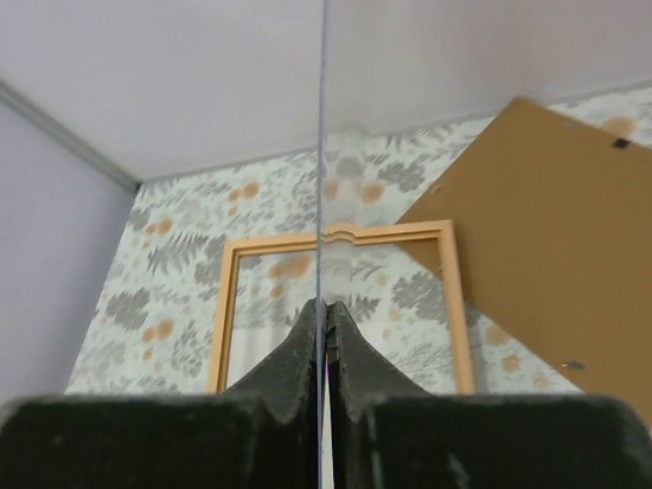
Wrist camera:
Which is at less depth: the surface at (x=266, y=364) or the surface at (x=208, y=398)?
The surface at (x=208, y=398)
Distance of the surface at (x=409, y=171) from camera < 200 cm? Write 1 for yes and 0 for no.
1
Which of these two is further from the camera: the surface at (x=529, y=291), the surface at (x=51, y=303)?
The surface at (x=51, y=303)
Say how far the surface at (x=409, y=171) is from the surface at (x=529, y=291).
27.7 cm
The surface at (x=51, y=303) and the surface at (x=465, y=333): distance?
81.6 cm
